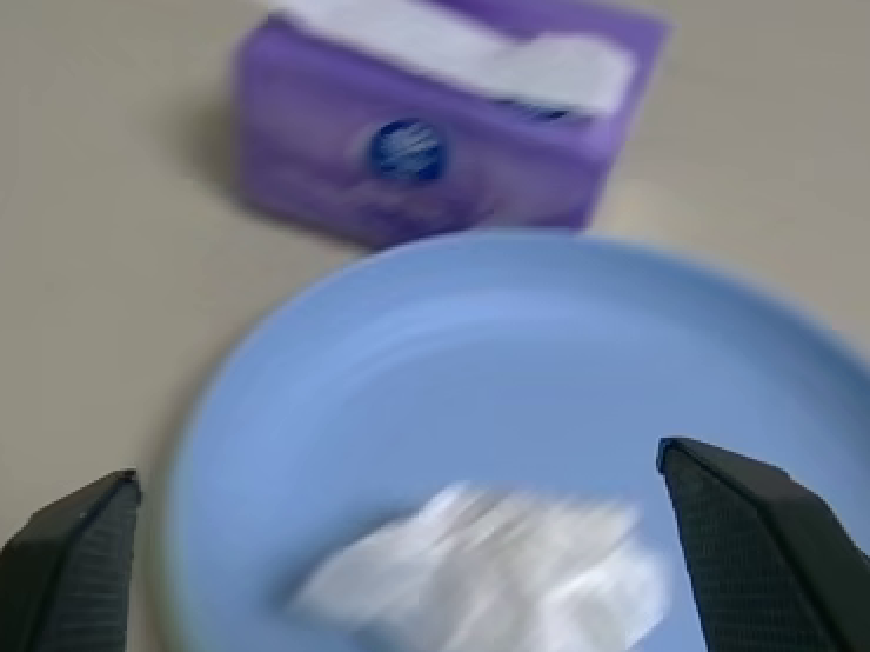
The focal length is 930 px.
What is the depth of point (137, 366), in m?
0.275
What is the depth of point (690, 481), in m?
0.114
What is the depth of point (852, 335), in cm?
31.8
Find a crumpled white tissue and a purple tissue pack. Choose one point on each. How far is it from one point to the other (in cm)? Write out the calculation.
Crumpled white tissue: at (509, 589), depth: about 21.2 cm
Purple tissue pack: at (447, 100), depth: about 27.3 cm
Difference across the image: about 13.5 cm
Depth difference = 27.3 - 21.2 = 6.1 cm
Distance = sqrt(difference across the image^2 + depth difference^2) = sqrt(13.5^2 + 6.1^2) = 14.8 cm
